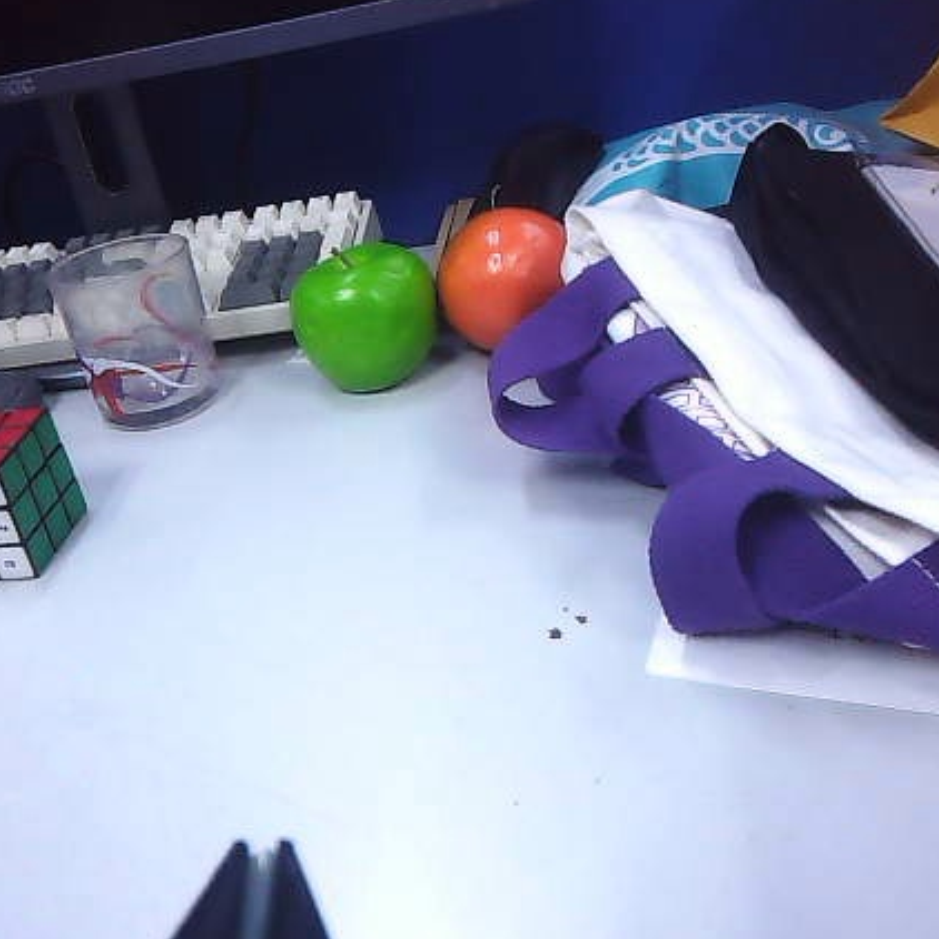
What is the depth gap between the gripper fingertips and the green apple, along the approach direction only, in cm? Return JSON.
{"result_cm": 41.6}
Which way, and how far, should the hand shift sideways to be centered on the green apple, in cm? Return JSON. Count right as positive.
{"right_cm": 0.6}
